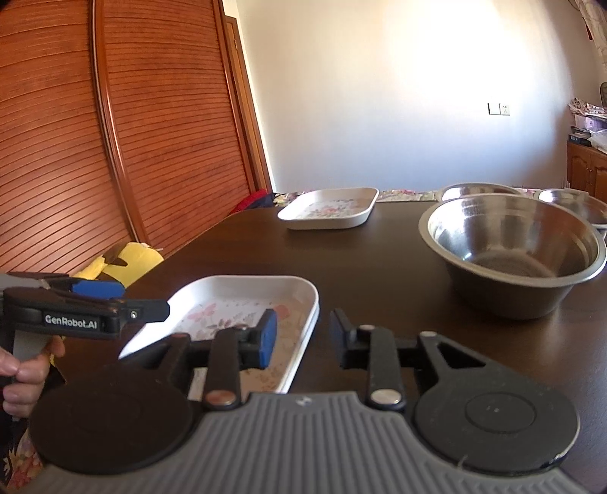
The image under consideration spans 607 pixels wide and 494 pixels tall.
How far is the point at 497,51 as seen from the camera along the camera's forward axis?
1.205 m

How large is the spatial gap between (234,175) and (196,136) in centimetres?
28.3

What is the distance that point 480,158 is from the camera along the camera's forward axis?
162.5 centimetres

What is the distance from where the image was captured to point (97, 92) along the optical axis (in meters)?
0.599

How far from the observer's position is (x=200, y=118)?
40.36 inches

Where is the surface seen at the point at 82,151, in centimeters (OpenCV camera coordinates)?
(-68.1, -30.0, 61.2)

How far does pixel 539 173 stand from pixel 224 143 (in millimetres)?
2066

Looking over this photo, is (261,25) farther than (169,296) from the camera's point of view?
Yes

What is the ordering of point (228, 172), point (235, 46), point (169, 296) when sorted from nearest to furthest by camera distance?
point (169, 296), point (228, 172), point (235, 46)

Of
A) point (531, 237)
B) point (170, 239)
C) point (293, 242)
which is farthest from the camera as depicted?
point (170, 239)

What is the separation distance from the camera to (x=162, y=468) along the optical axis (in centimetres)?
3.3

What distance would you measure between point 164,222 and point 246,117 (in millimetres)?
686

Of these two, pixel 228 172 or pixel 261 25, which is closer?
pixel 228 172

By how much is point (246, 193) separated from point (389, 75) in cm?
132.3

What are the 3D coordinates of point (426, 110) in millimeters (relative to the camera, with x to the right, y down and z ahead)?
(842, -963, 1652)

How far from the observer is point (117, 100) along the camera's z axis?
0.668 metres

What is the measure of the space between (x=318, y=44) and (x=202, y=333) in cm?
221.1

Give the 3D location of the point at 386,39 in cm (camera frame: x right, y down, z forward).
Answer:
(56.5, -147.7, 151.4)

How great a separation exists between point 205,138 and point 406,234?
101.6 centimetres

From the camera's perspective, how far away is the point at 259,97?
2103 mm

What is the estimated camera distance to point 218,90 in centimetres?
109.7

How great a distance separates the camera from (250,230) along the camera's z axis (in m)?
0.456
